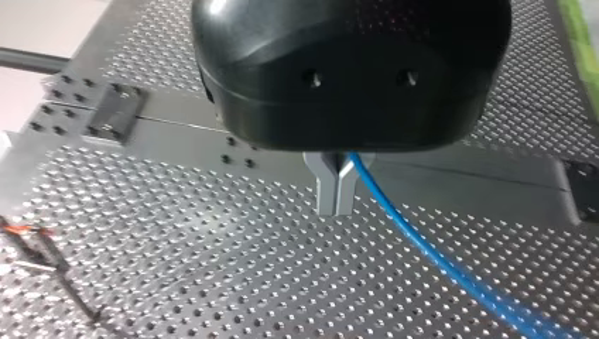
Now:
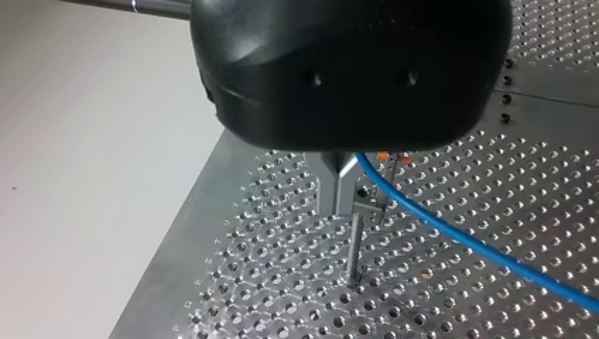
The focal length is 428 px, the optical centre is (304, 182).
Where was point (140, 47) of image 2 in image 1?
out of view
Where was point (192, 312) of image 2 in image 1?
out of view
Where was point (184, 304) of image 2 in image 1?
out of view
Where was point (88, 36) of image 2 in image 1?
out of view
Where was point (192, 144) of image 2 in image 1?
out of view
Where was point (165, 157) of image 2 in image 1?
out of view
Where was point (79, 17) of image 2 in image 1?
out of view
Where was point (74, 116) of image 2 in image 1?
out of view
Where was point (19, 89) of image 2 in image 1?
out of view
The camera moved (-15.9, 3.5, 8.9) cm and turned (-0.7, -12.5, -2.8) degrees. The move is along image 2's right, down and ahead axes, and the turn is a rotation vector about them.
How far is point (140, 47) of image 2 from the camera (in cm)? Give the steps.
Match in image 1: out of view, so can't triangulate
Estimated depth ≈ 63.3 cm
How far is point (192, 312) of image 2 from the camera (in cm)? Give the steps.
Match in image 1: out of view, so can't triangulate
Estimated depth ≈ 35.0 cm
